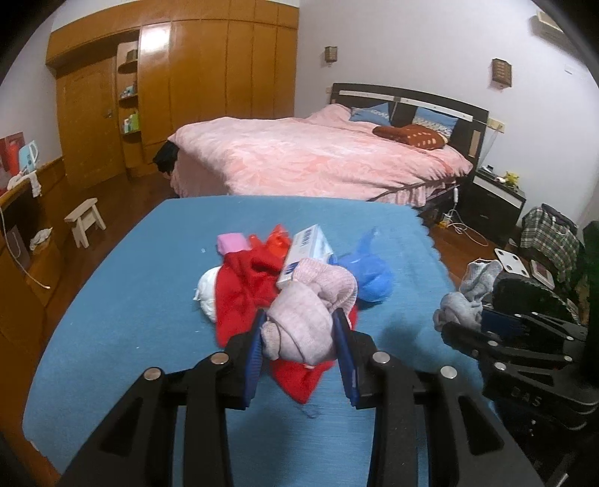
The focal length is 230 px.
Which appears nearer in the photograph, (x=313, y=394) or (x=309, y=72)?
(x=313, y=394)

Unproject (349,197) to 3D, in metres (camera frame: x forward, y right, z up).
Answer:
(0.689, 0.156, 0.178)

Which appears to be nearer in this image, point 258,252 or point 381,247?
point 258,252

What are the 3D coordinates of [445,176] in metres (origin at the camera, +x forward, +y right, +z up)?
(1.108, 0.870, 0.469)

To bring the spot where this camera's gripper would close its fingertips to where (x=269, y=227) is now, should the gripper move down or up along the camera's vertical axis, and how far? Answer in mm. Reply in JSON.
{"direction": "up", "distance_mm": 82}

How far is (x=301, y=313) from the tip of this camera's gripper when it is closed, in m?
0.026

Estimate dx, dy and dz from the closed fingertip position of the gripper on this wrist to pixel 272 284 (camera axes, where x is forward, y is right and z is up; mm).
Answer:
(72, -24, 8)

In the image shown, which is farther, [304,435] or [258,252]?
[258,252]

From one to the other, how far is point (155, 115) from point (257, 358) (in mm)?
3074

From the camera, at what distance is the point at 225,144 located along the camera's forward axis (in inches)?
27.24

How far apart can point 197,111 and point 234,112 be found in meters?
0.534

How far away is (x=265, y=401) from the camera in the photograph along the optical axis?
0.549 feet

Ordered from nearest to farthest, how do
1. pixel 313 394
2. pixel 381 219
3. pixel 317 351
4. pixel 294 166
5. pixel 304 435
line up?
pixel 317 351, pixel 304 435, pixel 313 394, pixel 381 219, pixel 294 166

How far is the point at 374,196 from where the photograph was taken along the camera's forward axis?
2.510 feet

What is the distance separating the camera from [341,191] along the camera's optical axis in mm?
682

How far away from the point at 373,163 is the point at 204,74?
8.864 feet

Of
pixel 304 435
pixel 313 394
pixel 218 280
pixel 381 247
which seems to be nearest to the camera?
pixel 304 435

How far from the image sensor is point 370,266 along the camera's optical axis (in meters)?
0.231

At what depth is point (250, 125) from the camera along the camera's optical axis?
1.415 m

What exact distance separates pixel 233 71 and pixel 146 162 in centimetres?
163.6

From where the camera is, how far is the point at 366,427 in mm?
147

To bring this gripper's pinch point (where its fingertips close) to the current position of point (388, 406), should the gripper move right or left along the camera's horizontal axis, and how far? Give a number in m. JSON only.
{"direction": "right", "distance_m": 0.025}

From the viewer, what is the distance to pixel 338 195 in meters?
0.670

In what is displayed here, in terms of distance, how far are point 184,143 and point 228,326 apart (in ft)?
4.109

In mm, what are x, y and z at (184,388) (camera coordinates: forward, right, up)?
(61, -39, -45)

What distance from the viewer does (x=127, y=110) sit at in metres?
1.816

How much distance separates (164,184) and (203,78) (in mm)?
1496
